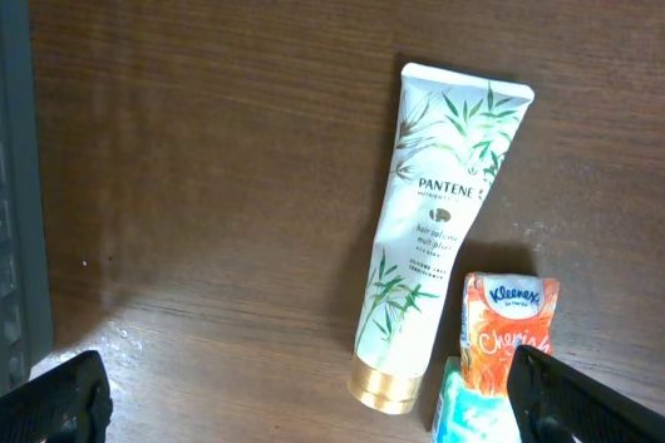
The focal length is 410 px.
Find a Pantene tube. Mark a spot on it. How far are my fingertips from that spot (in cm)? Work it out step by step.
Where the fingertips would meet: pixel (307, 371), depth ≈ 9.5 cm
Pantene tube: pixel (462, 111), depth ≈ 23.4 cm
Ahead = object depth − fingertip depth = 23.4 − 9.5 = 13.9 cm
Right of the fingertips ≈ 8.8 cm
Down from the fingertips ≈ -10.0 cm
Total distance = √(ahead² + right² + down²) = √(13.9² + 8.8² + (-10.0)²) = 19.3 cm
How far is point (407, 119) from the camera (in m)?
0.24
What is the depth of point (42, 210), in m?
0.31
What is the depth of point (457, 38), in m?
0.24
